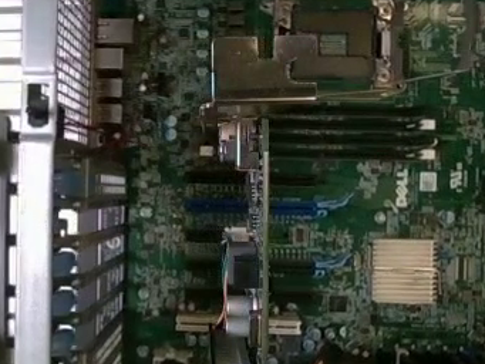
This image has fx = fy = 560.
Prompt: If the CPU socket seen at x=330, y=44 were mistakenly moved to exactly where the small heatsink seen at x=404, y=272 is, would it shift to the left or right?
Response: Right

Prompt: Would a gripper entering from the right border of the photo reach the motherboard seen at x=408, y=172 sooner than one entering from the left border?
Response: Yes

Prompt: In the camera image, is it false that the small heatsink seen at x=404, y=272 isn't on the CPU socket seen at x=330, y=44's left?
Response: No

